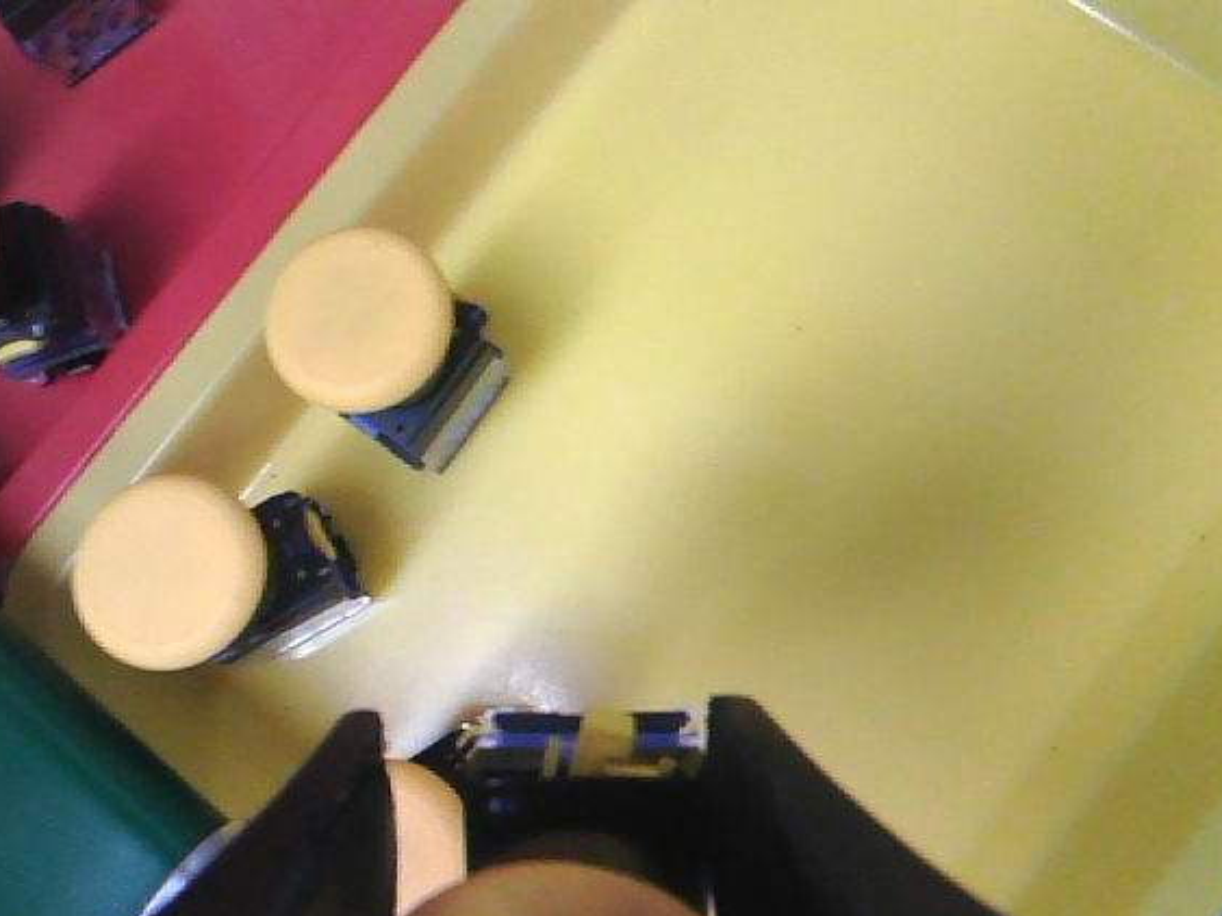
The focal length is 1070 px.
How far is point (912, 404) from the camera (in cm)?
27.4
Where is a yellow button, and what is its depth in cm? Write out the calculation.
Location: (359, 320)
Edges: (330, 406), (388, 233)
Apparent span = sqrt((388 - 330)^2 + (406 - 233)^2) = 182 px
True span ≈ 3.7 cm
Distance from the camera = focal length * true span / apparent span = 1070 * 3.7 / 182 = 21.8 cm
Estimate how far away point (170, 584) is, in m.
0.21
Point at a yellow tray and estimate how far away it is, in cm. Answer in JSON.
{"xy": [856, 283], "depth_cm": 28.1}
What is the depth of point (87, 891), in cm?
21.1
